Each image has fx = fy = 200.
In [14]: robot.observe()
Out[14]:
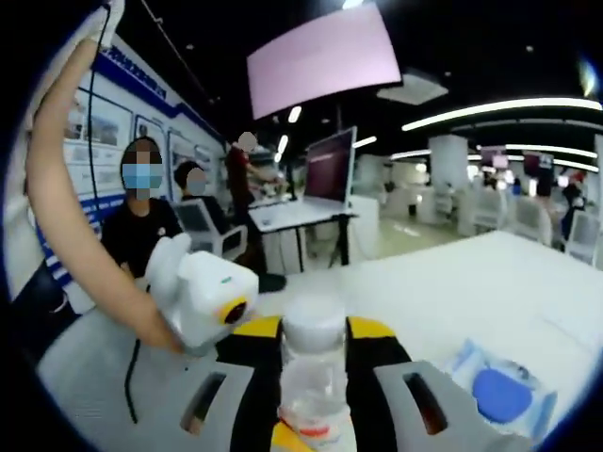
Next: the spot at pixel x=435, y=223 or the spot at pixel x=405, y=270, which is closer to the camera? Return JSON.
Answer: {"result": "spot at pixel x=405, y=270"}
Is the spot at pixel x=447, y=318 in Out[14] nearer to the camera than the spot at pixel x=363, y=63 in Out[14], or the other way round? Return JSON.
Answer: {"result": "spot at pixel x=447, y=318 in Out[14]"}
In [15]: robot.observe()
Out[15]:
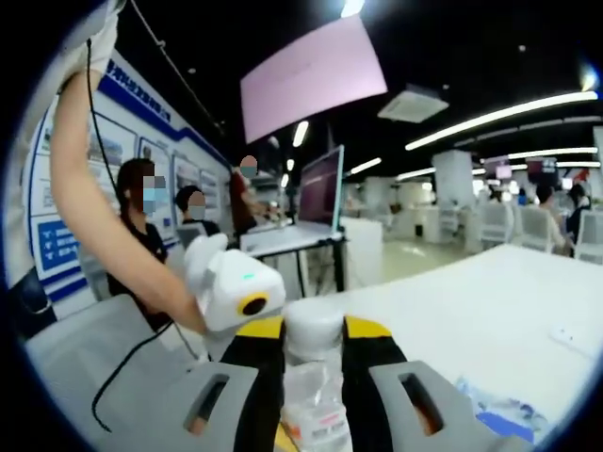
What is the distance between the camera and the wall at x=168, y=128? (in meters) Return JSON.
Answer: {"result_m": 1.84}
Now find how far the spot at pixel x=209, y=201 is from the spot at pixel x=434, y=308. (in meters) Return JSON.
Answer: {"result_m": 4.02}
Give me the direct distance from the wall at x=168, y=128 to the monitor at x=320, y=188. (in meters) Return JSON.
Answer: {"result_m": 2.53}
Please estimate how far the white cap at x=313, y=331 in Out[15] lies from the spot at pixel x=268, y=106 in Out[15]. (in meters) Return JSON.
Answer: {"result_m": 0.76}
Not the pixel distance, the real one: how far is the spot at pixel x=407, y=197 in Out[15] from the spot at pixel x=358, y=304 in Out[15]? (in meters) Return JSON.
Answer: {"result_m": 4.99}
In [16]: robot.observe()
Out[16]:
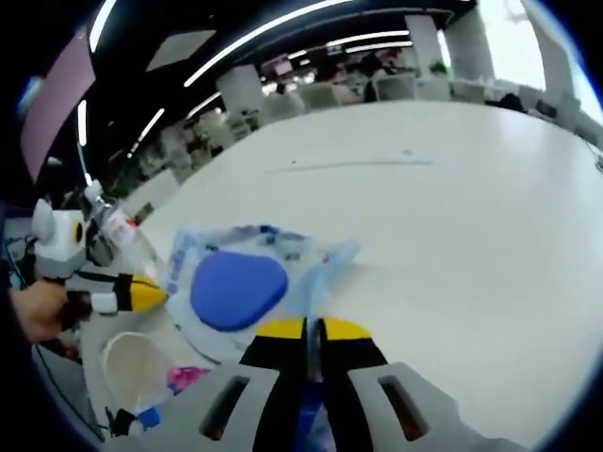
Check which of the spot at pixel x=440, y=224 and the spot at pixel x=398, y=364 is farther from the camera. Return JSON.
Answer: {"result": "spot at pixel x=440, y=224"}
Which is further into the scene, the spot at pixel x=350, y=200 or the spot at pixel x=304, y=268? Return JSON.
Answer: {"result": "spot at pixel x=350, y=200"}
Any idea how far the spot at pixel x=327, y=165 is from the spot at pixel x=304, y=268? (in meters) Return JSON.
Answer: {"result_m": 0.20}
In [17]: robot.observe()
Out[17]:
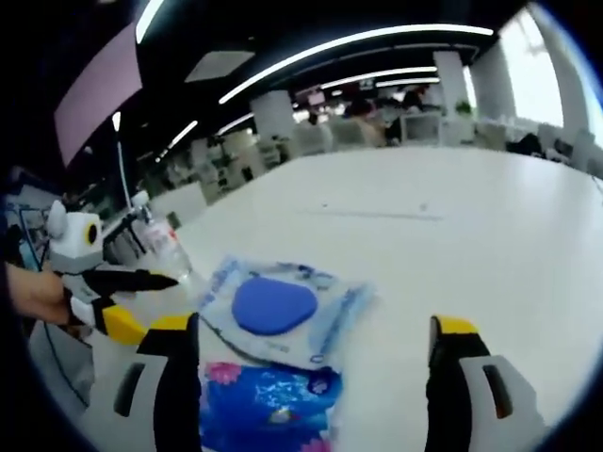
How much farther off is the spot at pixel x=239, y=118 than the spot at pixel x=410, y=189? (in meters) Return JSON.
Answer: {"result_m": 4.19}
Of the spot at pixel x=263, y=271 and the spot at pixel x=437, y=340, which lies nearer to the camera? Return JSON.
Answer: {"result": "spot at pixel x=437, y=340"}
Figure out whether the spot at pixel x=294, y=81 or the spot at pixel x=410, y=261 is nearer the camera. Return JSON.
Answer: {"result": "spot at pixel x=410, y=261"}
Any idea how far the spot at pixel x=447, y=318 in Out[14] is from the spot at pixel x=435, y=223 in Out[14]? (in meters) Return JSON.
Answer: {"result_m": 4.12}
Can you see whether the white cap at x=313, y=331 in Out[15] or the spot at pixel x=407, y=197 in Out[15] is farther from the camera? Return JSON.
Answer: {"result": "spot at pixel x=407, y=197 in Out[15]"}
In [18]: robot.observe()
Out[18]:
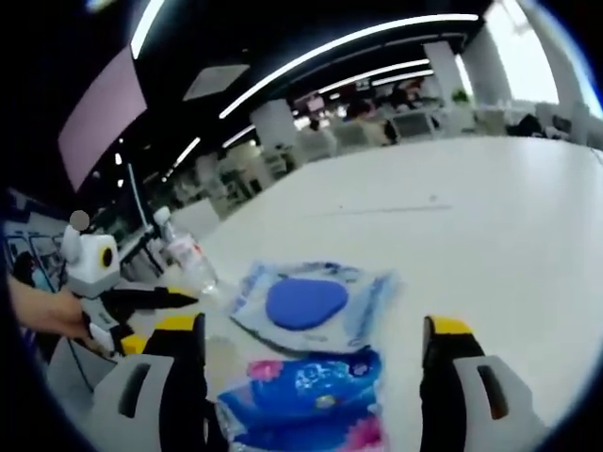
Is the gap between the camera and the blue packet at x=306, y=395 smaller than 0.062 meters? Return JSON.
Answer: {"result": false}
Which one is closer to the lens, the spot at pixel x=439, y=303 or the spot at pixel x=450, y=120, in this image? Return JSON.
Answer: {"result": "spot at pixel x=439, y=303"}
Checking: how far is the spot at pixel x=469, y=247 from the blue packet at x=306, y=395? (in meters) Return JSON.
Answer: {"result_m": 0.24}
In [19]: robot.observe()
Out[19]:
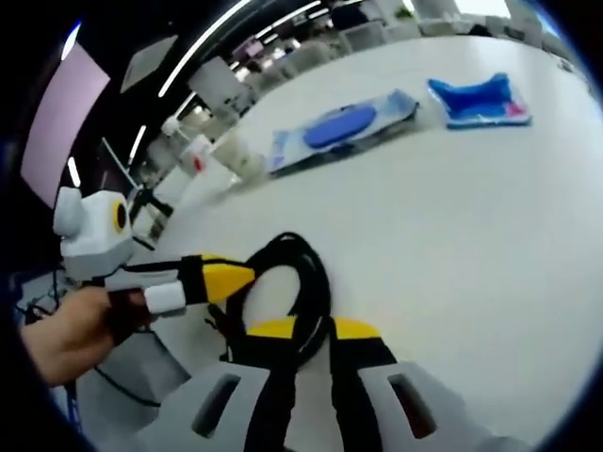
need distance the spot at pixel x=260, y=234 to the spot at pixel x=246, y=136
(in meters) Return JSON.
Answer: {"result_m": 0.43}
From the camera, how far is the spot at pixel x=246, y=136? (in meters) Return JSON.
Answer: {"result_m": 0.51}
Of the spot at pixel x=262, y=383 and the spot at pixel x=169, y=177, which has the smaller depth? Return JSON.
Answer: {"result": "spot at pixel x=262, y=383"}
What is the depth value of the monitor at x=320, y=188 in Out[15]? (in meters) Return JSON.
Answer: {"result_m": 0.62}
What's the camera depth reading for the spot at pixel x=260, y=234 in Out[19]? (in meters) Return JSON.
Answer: {"result_m": 0.21}
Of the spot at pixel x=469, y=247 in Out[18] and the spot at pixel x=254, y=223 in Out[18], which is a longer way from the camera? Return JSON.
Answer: {"result": "spot at pixel x=254, y=223 in Out[18]"}
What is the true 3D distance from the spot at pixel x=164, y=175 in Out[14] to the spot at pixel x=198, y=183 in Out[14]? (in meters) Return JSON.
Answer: {"result_m": 1.09}
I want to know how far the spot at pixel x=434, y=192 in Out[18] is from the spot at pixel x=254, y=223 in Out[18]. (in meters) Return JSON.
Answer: {"result_m": 0.47}
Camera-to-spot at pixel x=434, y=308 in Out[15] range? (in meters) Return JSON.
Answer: {"result_m": 0.35}
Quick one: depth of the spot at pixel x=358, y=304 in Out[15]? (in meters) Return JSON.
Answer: {"result_m": 0.43}
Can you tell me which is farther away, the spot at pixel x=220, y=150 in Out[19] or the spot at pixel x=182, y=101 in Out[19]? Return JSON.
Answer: {"result": "spot at pixel x=182, y=101 in Out[19]"}
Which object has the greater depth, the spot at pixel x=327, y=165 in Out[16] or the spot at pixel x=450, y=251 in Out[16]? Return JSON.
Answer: {"result": "spot at pixel x=327, y=165 in Out[16]"}
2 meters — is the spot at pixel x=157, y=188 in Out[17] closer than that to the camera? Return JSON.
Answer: {"result": false}
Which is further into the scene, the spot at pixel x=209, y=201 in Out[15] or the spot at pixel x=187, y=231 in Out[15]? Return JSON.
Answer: {"result": "spot at pixel x=209, y=201 in Out[15]"}
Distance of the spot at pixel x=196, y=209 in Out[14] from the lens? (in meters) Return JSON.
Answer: {"result_m": 1.30}
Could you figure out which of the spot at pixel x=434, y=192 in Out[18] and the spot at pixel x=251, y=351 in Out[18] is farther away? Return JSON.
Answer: {"result": "spot at pixel x=434, y=192 in Out[18]"}
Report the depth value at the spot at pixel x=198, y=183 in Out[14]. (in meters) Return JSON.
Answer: {"result_m": 1.37}
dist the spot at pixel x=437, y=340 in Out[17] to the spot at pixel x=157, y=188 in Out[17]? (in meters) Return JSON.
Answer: {"result_m": 5.72}
